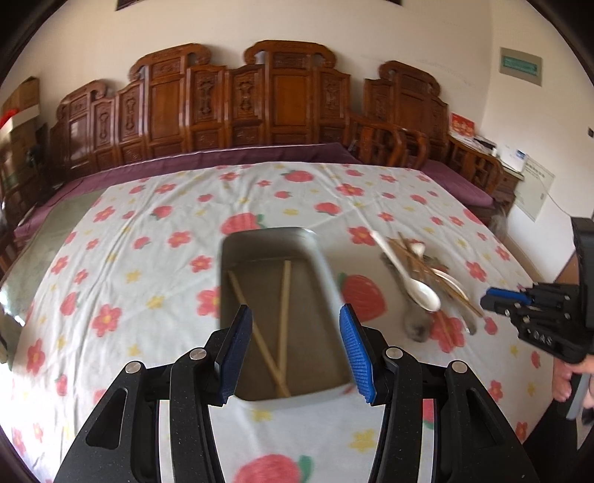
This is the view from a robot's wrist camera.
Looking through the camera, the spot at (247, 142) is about 113.5 cm away.
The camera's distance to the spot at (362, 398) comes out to 19.1 cm.
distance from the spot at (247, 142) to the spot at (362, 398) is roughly 125.7 cm
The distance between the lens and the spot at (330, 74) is 100.2 cm.
